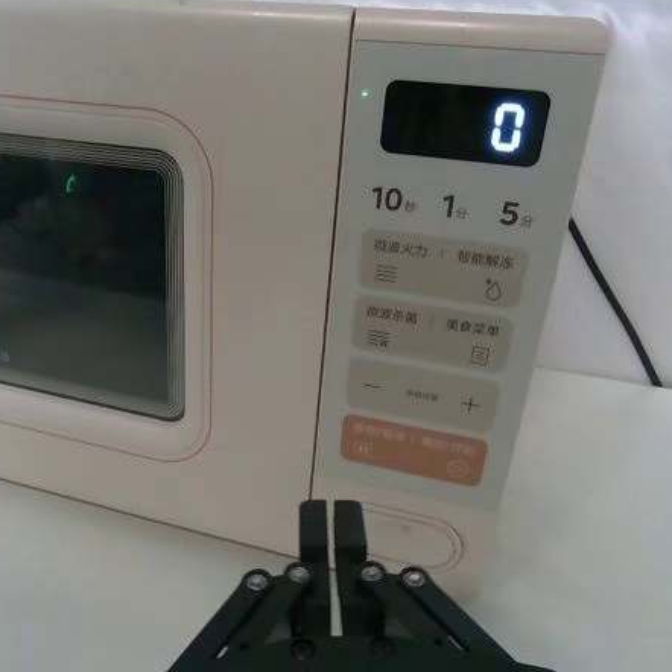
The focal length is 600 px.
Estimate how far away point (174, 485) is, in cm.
28.6
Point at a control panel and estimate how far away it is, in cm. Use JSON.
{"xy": [446, 324], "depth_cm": 22.1}
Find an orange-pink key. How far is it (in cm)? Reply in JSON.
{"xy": [415, 449], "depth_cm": 24.2}
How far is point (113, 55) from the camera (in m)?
0.219
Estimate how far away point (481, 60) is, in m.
0.187
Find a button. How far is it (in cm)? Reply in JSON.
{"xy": [415, 535], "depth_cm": 25.7}
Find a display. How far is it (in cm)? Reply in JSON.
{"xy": [465, 123], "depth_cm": 19.5}
